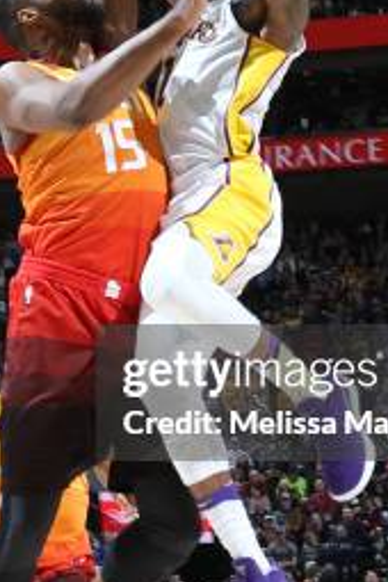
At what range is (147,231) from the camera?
5.10 m

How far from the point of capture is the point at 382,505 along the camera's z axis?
66.7ft

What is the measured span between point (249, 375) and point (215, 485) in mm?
529

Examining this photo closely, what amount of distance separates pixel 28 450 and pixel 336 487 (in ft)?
2.73

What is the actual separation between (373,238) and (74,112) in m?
25.8

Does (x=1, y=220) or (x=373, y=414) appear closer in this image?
(x=373, y=414)

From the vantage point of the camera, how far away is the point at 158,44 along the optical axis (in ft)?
14.6

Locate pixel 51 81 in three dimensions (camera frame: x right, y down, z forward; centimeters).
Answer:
(-39, -57, 490)

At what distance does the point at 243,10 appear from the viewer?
515cm

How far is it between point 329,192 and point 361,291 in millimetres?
2983

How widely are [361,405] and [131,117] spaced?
1095mm

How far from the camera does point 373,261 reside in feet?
96.7

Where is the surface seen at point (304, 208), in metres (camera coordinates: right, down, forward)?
(1.90, -1.41, 31.05)

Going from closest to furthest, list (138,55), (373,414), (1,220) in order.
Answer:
(138,55)
(373,414)
(1,220)

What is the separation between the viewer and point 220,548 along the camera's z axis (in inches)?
212

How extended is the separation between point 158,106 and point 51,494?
1.22 m

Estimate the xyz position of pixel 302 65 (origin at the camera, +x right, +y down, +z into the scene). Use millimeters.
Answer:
(1810, -3765, 30032)

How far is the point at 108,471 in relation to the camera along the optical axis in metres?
5.04

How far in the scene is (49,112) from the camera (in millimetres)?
4727

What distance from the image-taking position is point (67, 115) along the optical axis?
15.2 feet

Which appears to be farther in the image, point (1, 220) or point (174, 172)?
point (1, 220)

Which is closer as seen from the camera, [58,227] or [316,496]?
[58,227]

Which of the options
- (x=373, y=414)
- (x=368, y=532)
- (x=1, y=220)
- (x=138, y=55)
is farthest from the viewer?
(x=1, y=220)
